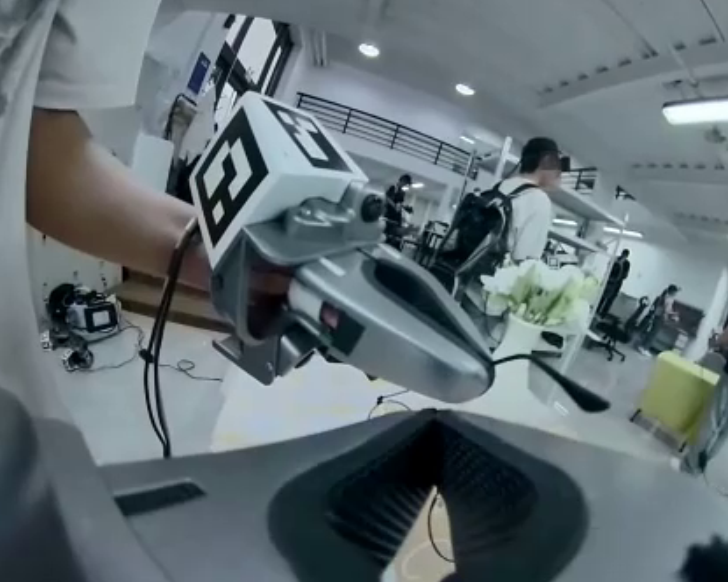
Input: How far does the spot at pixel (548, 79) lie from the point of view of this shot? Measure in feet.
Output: 5.3 feet
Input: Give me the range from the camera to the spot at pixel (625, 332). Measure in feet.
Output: 8.5 feet
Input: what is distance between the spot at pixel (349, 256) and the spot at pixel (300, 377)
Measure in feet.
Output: 1.2 feet
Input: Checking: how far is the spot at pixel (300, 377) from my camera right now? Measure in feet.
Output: 1.5 feet
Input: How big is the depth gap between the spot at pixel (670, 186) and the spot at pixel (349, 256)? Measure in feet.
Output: 5.2 feet
